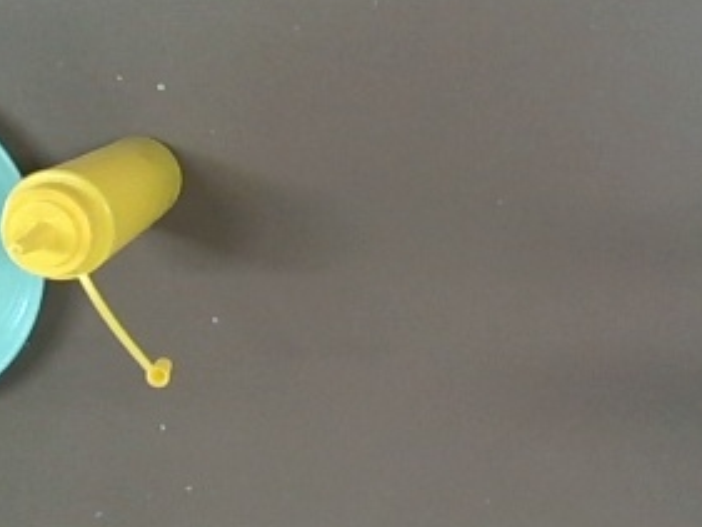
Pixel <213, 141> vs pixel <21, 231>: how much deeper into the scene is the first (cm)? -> 14.0
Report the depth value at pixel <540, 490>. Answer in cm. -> 58.7
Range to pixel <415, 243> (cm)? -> 55.2
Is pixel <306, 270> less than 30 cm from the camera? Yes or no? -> no
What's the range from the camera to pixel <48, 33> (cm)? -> 53.4
